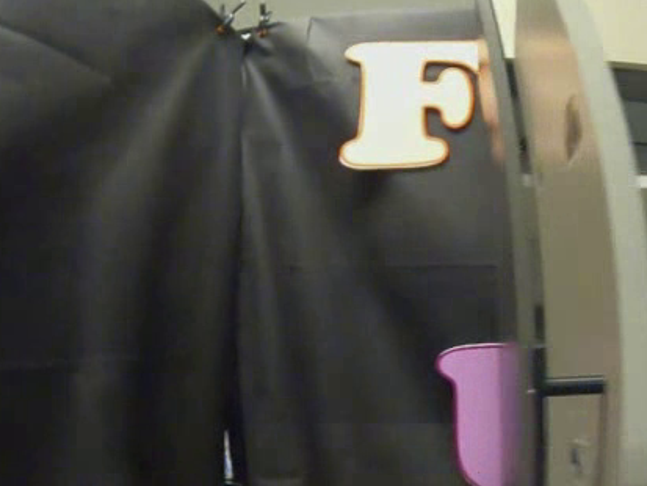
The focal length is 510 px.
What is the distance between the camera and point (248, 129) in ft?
2.891

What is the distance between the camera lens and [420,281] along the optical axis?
78.1cm

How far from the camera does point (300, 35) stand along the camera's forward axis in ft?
3.099

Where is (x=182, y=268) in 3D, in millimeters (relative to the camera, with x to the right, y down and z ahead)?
(-190, 32, 660)

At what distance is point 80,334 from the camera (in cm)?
46.9

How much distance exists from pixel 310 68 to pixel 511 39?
1.644ft

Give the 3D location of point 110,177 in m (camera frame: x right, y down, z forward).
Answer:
(-0.246, -0.098, 0.548)

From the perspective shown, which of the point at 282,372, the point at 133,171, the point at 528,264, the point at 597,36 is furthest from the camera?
the point at 282,372

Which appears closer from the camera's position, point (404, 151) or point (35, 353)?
point (35, 353)

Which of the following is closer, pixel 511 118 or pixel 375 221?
pixel 511 118

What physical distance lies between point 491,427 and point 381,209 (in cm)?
43.7

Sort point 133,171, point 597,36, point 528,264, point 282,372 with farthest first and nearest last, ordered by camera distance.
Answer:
point 282,372, point 133,171, point 528,264, point 597,36

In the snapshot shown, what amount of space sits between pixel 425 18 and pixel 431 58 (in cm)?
13.1

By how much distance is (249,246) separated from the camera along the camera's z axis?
807 millimetres

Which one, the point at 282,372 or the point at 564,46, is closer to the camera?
the point at 564,46

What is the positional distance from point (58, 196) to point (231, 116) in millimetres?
433

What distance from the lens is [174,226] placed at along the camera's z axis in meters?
0.659

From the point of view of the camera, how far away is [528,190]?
16.35 inches

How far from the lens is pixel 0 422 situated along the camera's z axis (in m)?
0.357

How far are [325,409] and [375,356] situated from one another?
0.418 feet

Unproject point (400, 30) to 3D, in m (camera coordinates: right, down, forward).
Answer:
(0.125, -0.478, 0.893)

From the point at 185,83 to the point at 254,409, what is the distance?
1.914 feet

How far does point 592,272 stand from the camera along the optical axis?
212 millimetres
